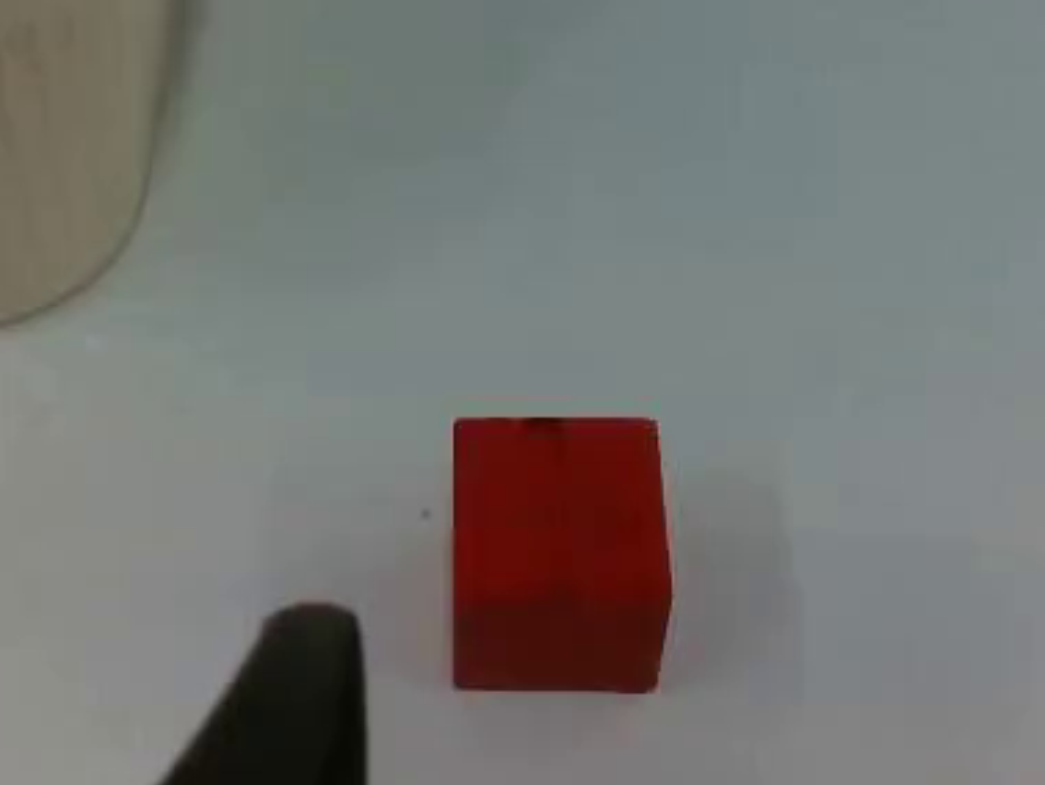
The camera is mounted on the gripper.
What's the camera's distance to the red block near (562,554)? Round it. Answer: 38 cm
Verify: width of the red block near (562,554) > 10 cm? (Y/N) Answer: N
